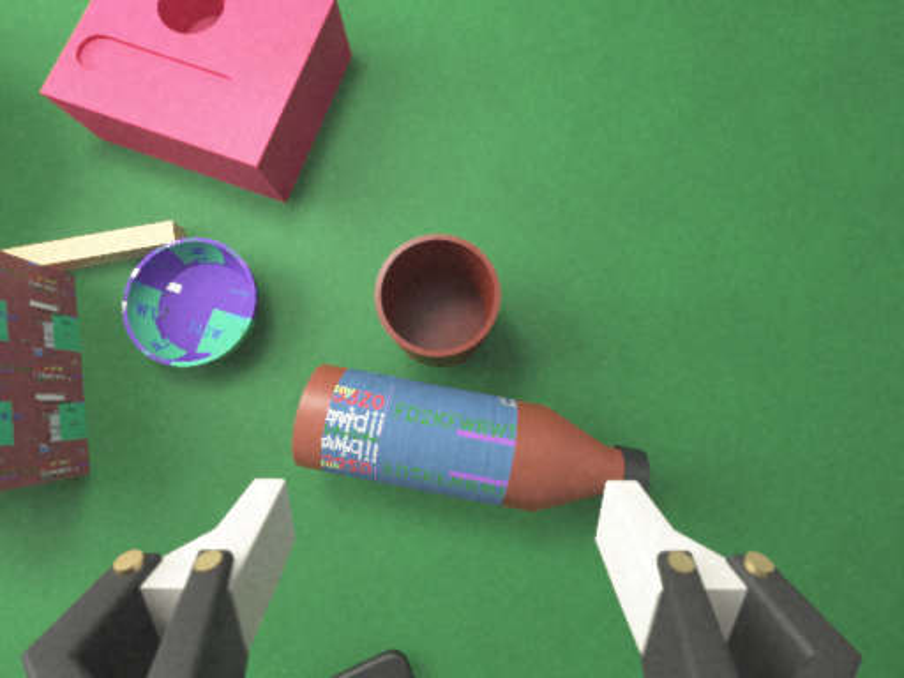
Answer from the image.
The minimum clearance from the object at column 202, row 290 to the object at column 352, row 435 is 5 centimetres.
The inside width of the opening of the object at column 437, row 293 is 6 centimetres.
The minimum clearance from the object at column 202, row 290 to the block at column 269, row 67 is 4 centimetres.
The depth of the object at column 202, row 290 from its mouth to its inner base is 2 centimetres.
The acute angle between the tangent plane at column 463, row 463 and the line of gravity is 74 degrees.
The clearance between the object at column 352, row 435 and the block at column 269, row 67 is 12 centimetres.
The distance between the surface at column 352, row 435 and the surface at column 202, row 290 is 15 centimetres.
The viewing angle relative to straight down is 9 degrees.
